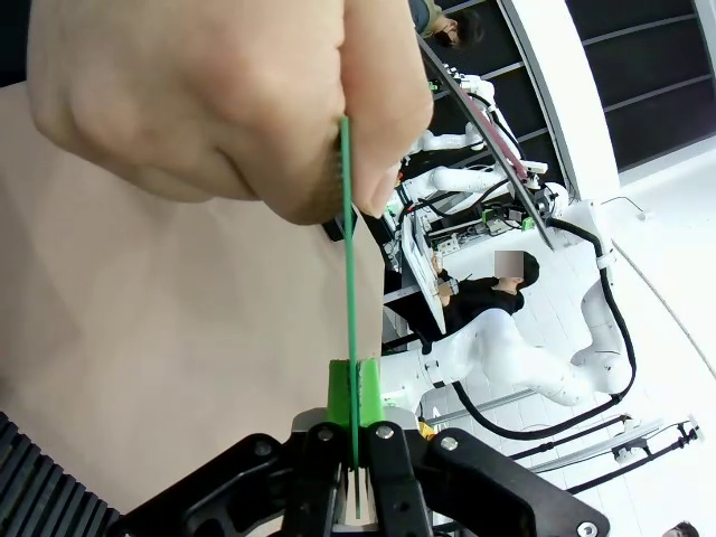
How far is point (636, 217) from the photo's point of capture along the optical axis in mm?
3769

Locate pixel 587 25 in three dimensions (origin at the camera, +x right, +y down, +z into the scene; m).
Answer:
(2.513, -2.722, 3.313)

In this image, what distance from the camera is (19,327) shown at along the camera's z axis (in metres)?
0.17

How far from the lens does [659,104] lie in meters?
3.52

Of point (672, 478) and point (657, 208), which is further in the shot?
point (657, 208)

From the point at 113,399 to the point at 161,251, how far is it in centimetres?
13.8

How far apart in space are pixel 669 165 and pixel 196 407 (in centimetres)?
551.0

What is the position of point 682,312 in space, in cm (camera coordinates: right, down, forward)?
(286.4, 33.3, 274.2)

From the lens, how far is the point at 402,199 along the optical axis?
6.613 feet

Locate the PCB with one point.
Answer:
(348,280)

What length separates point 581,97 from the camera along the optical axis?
3.87m

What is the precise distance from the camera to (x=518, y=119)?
4.50 meters

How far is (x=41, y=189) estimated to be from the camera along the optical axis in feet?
0.69

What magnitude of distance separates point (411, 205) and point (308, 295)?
1.58 m

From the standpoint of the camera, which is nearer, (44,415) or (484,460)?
(484,460)

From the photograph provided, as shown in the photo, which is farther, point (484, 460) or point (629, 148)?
point (629, 148)

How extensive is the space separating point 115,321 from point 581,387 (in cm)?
102.5

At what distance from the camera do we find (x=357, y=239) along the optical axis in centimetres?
85.8
